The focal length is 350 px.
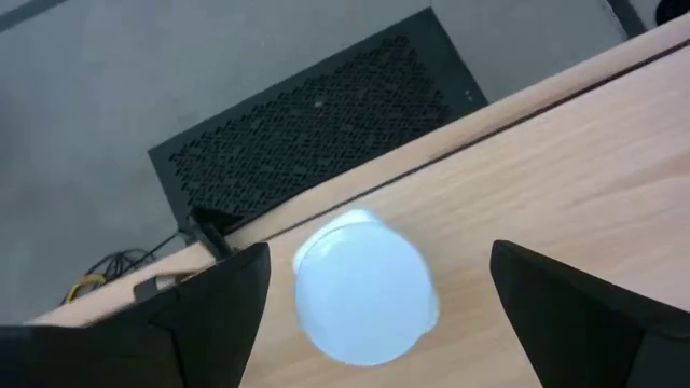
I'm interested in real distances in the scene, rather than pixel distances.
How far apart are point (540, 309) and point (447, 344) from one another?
98 mm

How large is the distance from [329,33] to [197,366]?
4.181ft

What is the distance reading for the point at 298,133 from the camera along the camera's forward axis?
25.65 inches

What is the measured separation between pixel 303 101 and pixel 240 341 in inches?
24.28

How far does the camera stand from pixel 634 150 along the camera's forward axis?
0.175 meters

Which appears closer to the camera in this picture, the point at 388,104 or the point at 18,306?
the point at 388,104

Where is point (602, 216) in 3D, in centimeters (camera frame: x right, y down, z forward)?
(12.7, 0.9, 17.3)

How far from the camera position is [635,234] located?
17.0cm

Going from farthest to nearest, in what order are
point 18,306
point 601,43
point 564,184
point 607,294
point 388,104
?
point 18,306
point 601,43
point 388,104
point 564,184
point 607,294

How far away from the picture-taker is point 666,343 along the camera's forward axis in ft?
0.175

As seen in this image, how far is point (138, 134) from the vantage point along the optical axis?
4.006ft

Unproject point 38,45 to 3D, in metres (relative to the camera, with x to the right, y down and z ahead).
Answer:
(-1.176, -0.577, 1.313)

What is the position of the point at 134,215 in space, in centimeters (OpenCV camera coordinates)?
(-72.9, 5.8, 118.0)

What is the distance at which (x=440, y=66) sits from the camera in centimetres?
65.3

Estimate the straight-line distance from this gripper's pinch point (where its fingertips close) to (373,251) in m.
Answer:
0.003

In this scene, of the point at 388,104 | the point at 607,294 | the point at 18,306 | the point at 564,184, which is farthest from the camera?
the point at 18,306

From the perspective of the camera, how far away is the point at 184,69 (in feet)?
4.056

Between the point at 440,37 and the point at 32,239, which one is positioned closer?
the point at 440,37

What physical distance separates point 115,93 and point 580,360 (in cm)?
153.5

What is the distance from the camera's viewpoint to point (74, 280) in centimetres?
116.5

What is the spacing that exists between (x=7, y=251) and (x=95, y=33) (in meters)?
0.844

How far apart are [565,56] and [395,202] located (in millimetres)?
1139

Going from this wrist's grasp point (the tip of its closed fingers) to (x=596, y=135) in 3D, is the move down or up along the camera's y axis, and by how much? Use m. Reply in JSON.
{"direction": "up", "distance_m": 0.051}

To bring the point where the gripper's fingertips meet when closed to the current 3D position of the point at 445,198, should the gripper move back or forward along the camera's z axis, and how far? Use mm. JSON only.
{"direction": "forward", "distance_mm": 71}

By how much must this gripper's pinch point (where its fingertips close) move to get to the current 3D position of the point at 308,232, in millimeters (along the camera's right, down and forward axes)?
(-31, -1, 77)

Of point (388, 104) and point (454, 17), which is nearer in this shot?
point (388, 104)

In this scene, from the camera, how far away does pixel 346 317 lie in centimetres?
10.9
